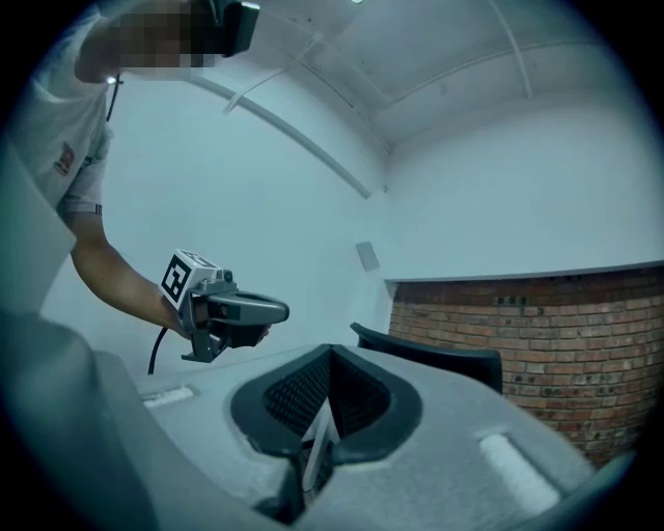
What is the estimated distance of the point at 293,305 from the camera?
2.910 ft

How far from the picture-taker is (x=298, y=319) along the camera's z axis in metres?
0.900

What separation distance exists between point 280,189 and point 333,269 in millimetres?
634

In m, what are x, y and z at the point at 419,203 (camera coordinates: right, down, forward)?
(0.740, -0.533, 1.193)

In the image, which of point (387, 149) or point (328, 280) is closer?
point (328, 280)

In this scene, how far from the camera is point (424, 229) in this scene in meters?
1.092

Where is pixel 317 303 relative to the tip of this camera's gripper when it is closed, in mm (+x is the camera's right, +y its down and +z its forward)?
(-92, 190, 891)

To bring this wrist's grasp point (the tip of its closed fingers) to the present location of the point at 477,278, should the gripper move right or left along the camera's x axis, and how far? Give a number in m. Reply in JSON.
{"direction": "right", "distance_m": 0.875}

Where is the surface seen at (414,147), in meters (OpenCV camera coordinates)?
(0.937, -1.366, 1.437)

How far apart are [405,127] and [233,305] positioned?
2.381m

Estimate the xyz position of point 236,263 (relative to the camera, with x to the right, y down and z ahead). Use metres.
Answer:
(-0.485, -0.010, 0.710)

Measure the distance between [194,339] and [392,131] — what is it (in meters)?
2.465

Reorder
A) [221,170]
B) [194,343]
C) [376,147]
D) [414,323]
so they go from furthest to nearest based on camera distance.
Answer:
1. [376,147]
2. [414,323]
3. [221,170]
4. [194,343]

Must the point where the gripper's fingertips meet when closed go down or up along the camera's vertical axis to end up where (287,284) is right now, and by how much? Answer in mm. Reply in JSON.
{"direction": "down", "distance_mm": 55}

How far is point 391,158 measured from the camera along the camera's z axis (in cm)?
168.4

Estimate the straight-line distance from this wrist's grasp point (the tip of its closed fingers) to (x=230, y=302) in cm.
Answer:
13.9

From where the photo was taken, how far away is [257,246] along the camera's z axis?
0.786m

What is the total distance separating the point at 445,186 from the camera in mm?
1045

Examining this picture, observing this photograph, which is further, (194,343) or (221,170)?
(221,170)

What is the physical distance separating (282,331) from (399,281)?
2.988 ft

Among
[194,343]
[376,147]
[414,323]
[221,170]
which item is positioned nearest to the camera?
[194,343]

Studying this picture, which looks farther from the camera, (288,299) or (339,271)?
(339,271)

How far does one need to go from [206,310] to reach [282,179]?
0.959 meters

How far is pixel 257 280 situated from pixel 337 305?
22.66 inches

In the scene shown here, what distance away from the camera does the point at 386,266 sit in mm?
1245

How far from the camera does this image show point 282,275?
0.866 m

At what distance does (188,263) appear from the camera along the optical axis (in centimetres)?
17.1
